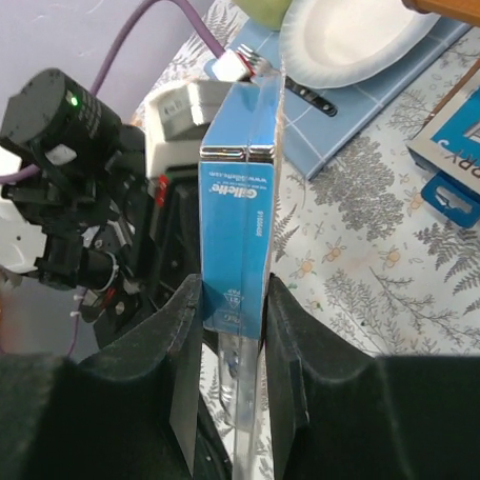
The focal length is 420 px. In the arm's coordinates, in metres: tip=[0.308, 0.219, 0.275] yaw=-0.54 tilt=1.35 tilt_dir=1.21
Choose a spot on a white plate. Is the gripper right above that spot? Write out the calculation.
White plate: pixel (348, 26)
Spot straight below the gripper: (439, 356)
Error right in the picture ≈ -0.025 m
Error up in the picture ≈ 0.379 m
Picture right, in the arm's axes = (cos(yaw), sin(yaw)) = (cos(-0.54), sin(-0.54)) = (0.858, -0.514)
Picture up, in the arm's axes = (-sin(yaw), cos(yaw)) = (0.514, 0.858)
Move = error right * picture right + error up * picture up = -0.025 * (0.858, -0.514) + 0.379 * (0.514, 0.858) = (0.173, 0.338) m
Goal = tip + move = (0.308, 0.219) + (0.173, 0.338) = (0.481, 0.557) m
Length of the move = sqrt(0.173^2 + 0.338^2) = 0.380 m
Lined up (within 0.02 m)? 0.380 >= 0.02, so no
